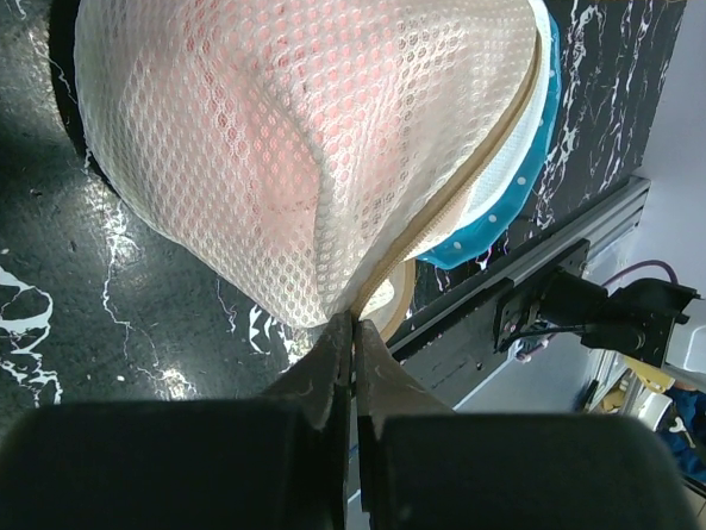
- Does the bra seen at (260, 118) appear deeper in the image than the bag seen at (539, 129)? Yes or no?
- No
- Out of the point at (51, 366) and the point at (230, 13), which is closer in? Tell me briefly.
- The point at (230, 13) is the nearer one.
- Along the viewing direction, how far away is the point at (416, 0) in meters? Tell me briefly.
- Its depth is about 0.125m.
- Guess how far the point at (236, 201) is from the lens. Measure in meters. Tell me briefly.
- 0.145m or so.
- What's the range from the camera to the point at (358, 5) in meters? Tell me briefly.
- The camera is 0.122m from the point at (358, 5).
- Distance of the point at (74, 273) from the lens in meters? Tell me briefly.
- The depth is 0.200m.
